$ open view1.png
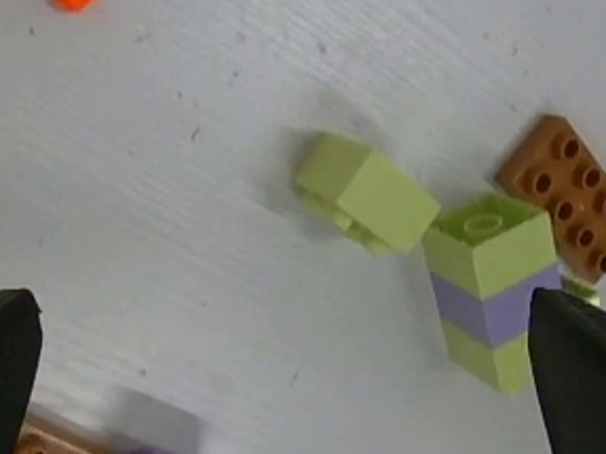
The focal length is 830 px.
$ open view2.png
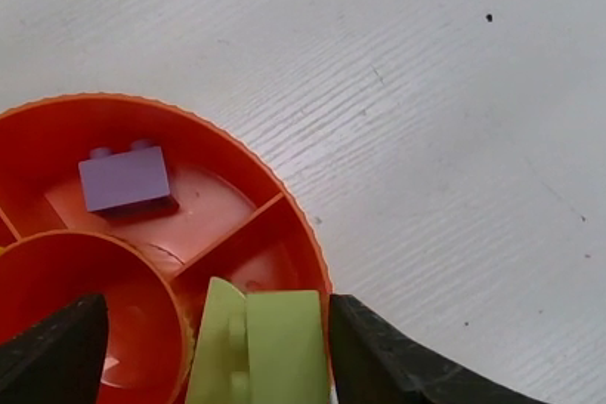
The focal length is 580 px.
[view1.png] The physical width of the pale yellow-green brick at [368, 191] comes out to 0.9 inches.
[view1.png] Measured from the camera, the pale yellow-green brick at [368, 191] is 9.4 inches away.
